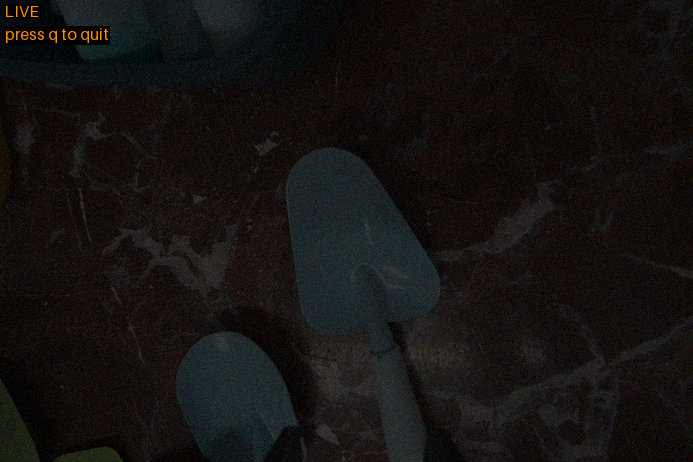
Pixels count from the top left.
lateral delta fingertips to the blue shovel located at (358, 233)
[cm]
Left 0.3 centimetres.
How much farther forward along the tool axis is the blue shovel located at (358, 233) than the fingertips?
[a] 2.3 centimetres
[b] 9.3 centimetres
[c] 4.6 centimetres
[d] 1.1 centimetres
b
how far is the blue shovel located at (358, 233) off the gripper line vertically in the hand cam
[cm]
Up 1.6 centimetres.
